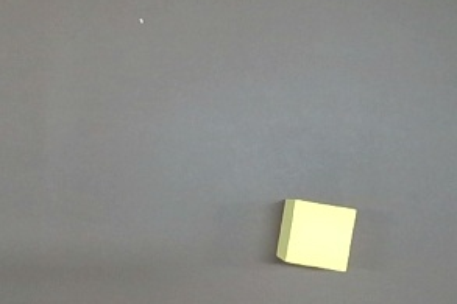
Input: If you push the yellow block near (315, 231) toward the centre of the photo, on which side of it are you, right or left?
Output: right
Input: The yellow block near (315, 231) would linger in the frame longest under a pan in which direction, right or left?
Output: right
